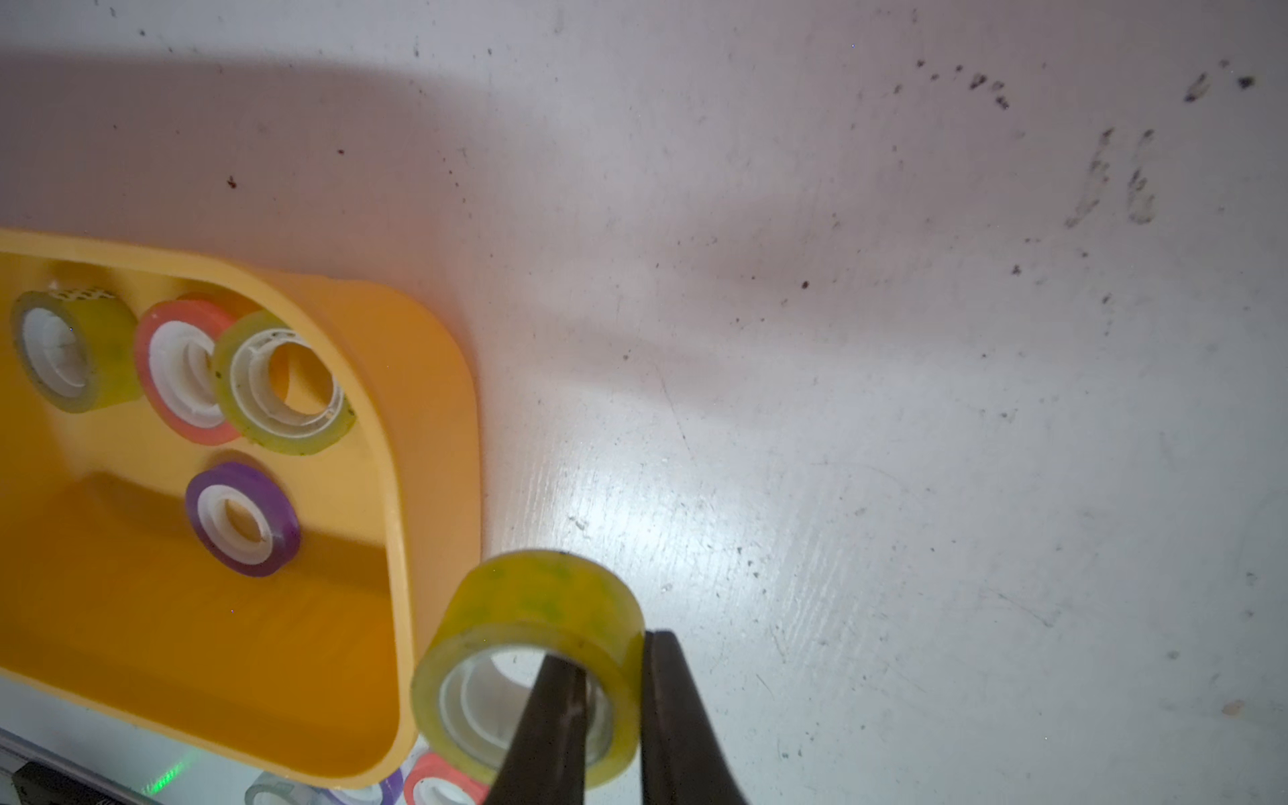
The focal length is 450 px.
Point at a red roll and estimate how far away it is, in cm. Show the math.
Position in the image: (181, 328)
Edges: (183, 298), (187, 439)
Apparent size = √((187 − 183)² + (439 − 298)²) = 141 px
True size ≈ 5.3 cm
Depth = focal length × true size ÷ apparent size = 450 × 5.3 ÷ 141 = 16.9 cm
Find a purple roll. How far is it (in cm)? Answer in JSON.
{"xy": [230, 481], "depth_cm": 20.1}
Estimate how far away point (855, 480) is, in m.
0.152
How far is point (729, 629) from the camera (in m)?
0.179
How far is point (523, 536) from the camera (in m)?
0.187
